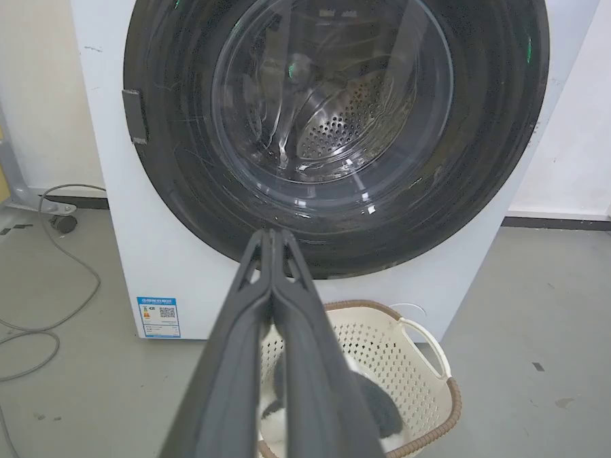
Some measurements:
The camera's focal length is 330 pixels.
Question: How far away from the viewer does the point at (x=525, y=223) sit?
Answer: 121.5 centimetres from the camera.

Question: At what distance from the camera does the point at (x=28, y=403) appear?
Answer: It's 52.7 centimetres away.

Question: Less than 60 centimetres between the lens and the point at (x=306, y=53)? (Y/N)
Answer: Y

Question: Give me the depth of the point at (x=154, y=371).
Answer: Roughly 61.1 centimetres from the viewpoint.

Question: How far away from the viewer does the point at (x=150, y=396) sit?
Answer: Roughly 56.9 centimetres.

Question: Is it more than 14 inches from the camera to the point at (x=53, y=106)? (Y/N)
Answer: Y

